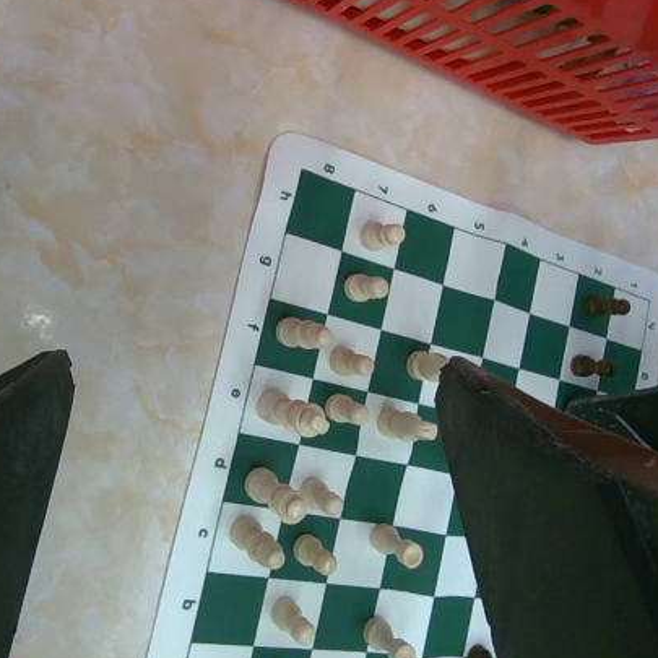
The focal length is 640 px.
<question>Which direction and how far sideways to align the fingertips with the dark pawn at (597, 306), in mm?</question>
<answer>Roughly 237 millimetres to the right for the dark pawn at (597, 306).</answer>
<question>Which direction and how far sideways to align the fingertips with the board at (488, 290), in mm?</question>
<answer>Roughly 152 millimetres to the right for the board at (488, 290).</answer>
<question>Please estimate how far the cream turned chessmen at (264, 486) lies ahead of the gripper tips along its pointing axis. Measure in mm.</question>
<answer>Something like 54 millimetres.</answer>
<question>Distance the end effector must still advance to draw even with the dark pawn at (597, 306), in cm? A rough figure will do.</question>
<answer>19 centimetres in the pointing direction.</answer>
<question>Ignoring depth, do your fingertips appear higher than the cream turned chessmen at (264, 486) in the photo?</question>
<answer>Yes.</answer>
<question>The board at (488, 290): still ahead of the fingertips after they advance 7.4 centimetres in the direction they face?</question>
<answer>Yes</answer>
